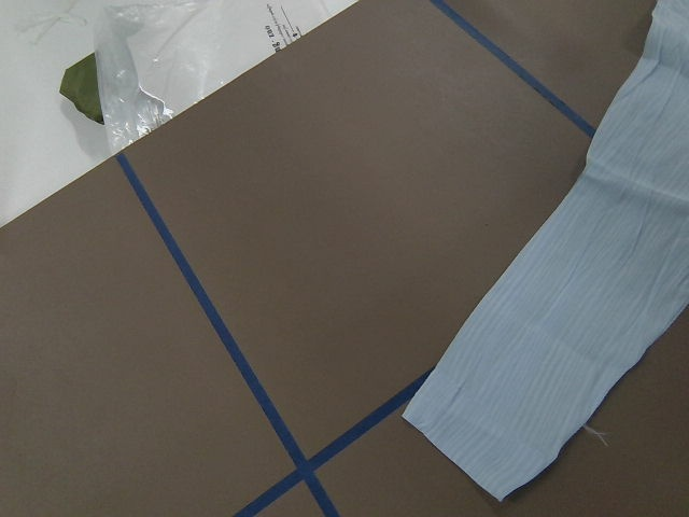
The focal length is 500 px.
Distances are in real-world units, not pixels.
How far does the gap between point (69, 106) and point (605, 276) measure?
2.449 ft

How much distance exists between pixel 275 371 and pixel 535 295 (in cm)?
24.2

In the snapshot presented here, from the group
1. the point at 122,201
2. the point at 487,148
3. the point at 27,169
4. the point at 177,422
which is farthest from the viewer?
the point at 27,169

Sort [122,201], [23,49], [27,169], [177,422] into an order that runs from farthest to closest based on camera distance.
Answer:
[23,49] → [27,169] → [122,201] → [177,422]

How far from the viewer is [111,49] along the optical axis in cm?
72.7

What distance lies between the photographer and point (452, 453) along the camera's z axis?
1.335 ft

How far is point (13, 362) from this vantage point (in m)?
0.492

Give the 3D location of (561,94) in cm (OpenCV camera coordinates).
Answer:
(22.2, -17.2, 51.4)

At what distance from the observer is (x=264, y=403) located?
444 mm

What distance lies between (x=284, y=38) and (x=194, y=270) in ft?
1.343

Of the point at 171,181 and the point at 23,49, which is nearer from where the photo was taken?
the point at 171,181

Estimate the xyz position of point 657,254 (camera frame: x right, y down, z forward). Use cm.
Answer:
(27.5, -0.6, 44.1)

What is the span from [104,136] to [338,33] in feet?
1.201

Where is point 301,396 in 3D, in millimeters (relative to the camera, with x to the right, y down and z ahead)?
(-38, 119, 441)

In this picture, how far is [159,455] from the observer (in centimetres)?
44.0

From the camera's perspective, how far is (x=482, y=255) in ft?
1.524

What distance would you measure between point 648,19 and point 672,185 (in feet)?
0.664

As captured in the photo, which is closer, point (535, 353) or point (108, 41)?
point (535, 353)

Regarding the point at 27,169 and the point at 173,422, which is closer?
the point at 173,422

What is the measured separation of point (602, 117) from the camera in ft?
1.632

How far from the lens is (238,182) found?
1.743 feet

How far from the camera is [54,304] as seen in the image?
0.509 meters

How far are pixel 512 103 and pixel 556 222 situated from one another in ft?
0.456
